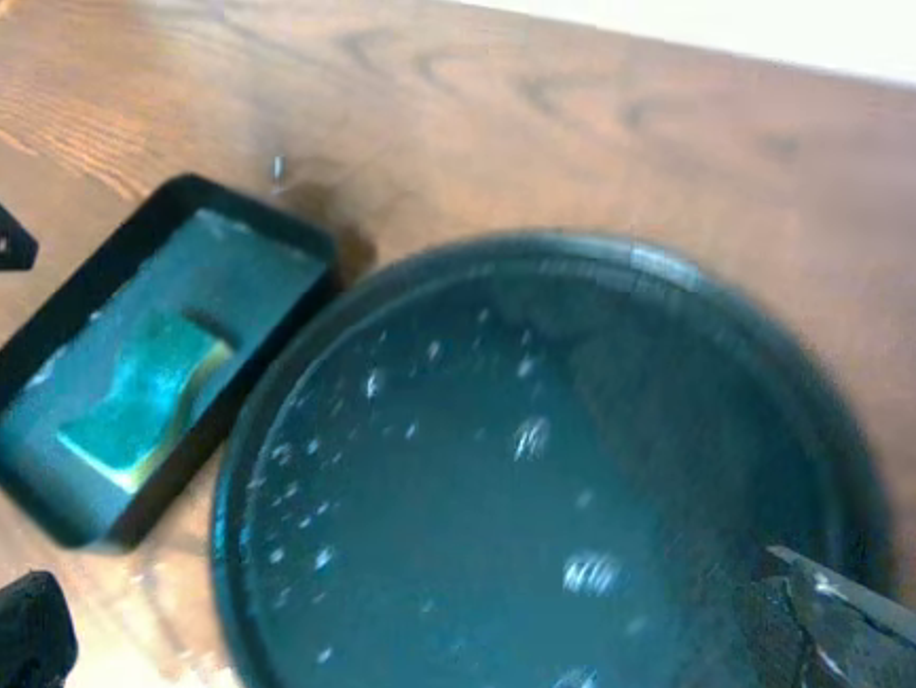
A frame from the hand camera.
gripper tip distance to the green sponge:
41 centimeters
